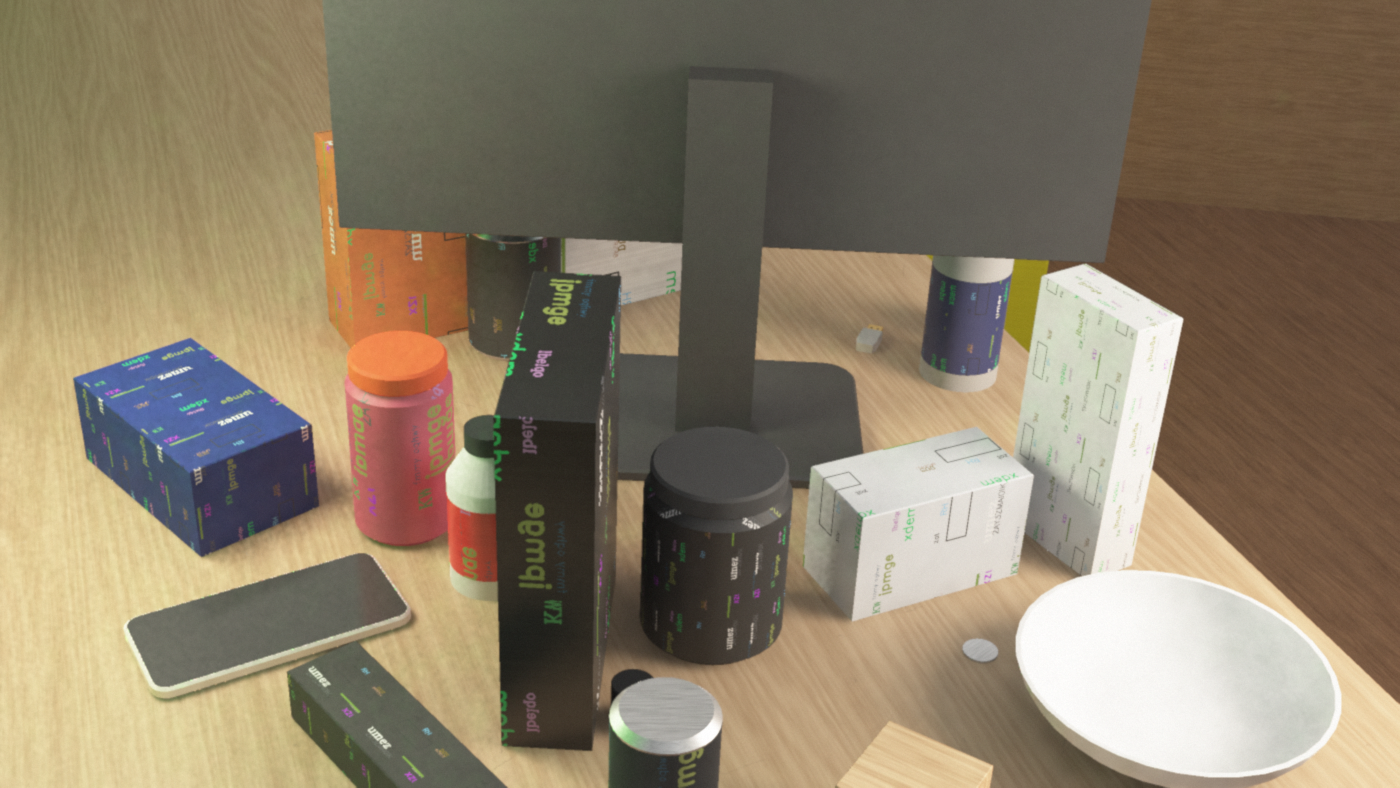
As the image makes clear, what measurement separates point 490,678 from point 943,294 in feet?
1.599

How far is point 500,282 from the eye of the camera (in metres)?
1.300

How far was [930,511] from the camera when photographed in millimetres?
1055

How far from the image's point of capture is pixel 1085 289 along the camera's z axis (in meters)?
1.069

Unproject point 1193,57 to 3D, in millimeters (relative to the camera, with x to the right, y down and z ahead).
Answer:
(1012, -690, 3479)

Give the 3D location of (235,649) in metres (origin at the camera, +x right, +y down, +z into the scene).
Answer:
(-0.277, 0.152, 1.012)

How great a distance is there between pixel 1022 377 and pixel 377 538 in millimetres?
536

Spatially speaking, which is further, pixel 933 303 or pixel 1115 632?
pixel 933 303

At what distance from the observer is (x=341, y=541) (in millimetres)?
1124

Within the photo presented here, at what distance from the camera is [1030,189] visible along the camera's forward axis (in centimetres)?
116.6

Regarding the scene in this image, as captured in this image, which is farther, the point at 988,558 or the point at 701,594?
the point at 988,558

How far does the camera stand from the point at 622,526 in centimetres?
115.2

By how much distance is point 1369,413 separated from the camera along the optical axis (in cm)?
289.5

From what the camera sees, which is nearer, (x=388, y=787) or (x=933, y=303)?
(x=388, y=787)

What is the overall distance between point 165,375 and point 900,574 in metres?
0.520

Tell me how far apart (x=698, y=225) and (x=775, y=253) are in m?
0.379

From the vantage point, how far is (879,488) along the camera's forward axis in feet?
3.479
